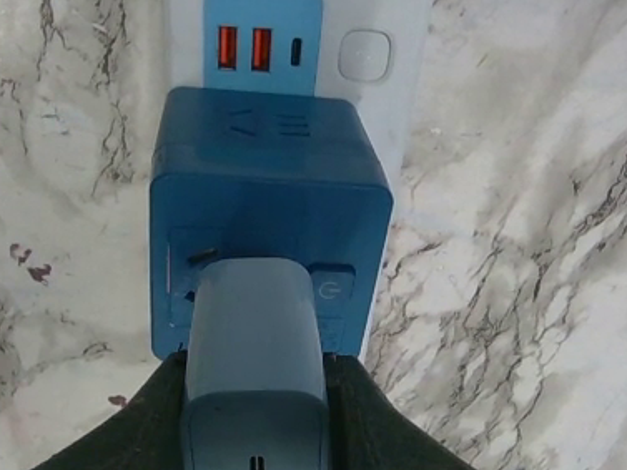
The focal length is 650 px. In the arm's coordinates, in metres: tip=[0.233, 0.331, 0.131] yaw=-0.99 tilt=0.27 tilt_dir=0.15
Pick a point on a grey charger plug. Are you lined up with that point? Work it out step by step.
Grey charger plug: at (253, 409)
Where the gripper would land: (273, 365)
Gap right in the picture ≈ -0.005 m
Gap up in the picture ≈ 0.015 m, after correcting for the viewing angle (in raw pixels, the point is below the landing spot)
Picture right, in the arm's axes = (cos(yaw), sin(yaw)) = (cos(-0.99), sin(-0.99)) = (0.549, -0.836)
Picture up, in the arm's axes = (-sin(yaw), cos(yaw)) = (0.836, 0.549)
Move = gap right × picture right + gap up × picture up = -0.005 × (0.549, -0.836) + 0.015 × (0.836, 0.549) = (0.010, 0.012) m
Goal = tip + move = (0.233, 0.331) + (0.010, 0.012) = (0.243, 0.343) m
Length of the move = √(0.010² + 0.012²) = 0.016 m
Lined up (within 0.02 m)? 0.016 < 0.02, so yes
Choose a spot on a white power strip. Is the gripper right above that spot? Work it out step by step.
White power strip: at (386, 2)
Where the gripper would land: (273, 365)
Gap right in the picture ≈ 0.043 m
Gap up in the picture ≈ 0.058 m
Picture right, in the arm's axes = (cos(yaw), sin(yaw)) = (cos(-0.99), sin(-0.99)) = (0.549, -0.836)
Picture up, in the arm's axes = (-sin(yaw), cos(yaw)) = (0.836, 0.549)
Move = gap right × picture right + gap up × picture up = 0.043 × (0.549, -0.836) + 0.058 × (0.836, 0.549) = (0.072, -0.004) m
Goal = tip + move = (0.233, 0.331) + (0.072, -0.004) = (0.305, 0.327) m
Length of the move = √(0.072² + (-0.004)²) = 0.072 m
Lined up (within 0.02 m)? 0.072 ≥ 0.02, so no
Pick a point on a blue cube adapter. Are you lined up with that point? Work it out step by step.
Blue cube adapter: at (270, 235)
Where the gripper would land: (273, 365)
Gap right in the picture ≈ 0.003 m
Gap up in the picture ≈ 0.019 m
Picture right, in the arm's axes = (cos(yaw), sin(yaw)) = (cos(-0.99), sin(-0.99)) = (0.549, -0.836)
Picture up, in the arm's axes = (-sin(yaw), cos(yaw)) = (0.836, 0.549)
Move = gap right × picture right + gap up × picture up = 0.003 × (0.549, -0.836) + 0.019 × (0.836, 0.549) = (0.018, 0.008) m
Goal = tip + move = (0.233, 0.331) + (0.018, 0.008) = (0.251, 0.339) m
Length of the move = √(0.018² + 0.008²) = 0.01970 m
Lined up (within 0.02 m)? 0.01970 < 0.02, so yes
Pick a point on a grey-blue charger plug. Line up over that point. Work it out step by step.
Grey-blue charger plug: at (253, 318)
Where the gripper would land: (273, 365)
Gap right in the picture ≈ -0.003 m
Gap up in the picture ≈ 0.019 m
Picture right, in the arm's axes = (cos(yaw), sin(yaw)) = (cos(-0.99), sin(-0.99)) = (0.549, -0.836)
Picture up, in the arm's axes = (-sin(yaw), cos(yaw)) = (0.836, 0.549)
Move = gap right × picture right + gap up × picture up = -0.003 × (0.549, -0.836) + 0.019 × (0.836, 0.549) = (0.014, 0.013) m
Goal = tip + move = (0.233, 0.331) + (0.014, 0.013) = (0.247, 0.344) m
Length of the move = √(0.014² + 0.013²) = 0.019 m
Lined up before the move (within 0.02 m)? 0.019 < 0.02, so yes
